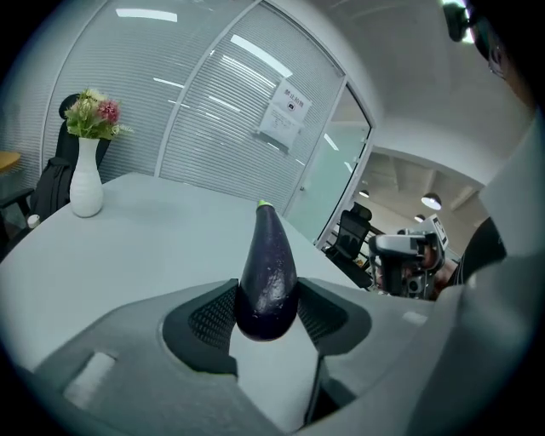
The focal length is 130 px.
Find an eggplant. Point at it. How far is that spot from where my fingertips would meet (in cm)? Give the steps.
Where the fingertips would meet: pixel (280, 275), depth ~ 11.0 cm
Eggplant: pixel (268, 268), depth ~ 10.4 cm
Ahead = object depth - fingertip depth = 10.4 - 11.0 = -0.6 cm
Right of the fingertips ~ -1.1 cm
Down from the fingertips ~ -1.0 cm
Total distance = sqrt(ahead**2 + right**2 + down**2) = sqrt((-0.6)**2 + (-1.1)**2 + (-1.0)**2) = 1.6 cm
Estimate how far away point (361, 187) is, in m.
5.220
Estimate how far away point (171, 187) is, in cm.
59.7
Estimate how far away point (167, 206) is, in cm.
42.7
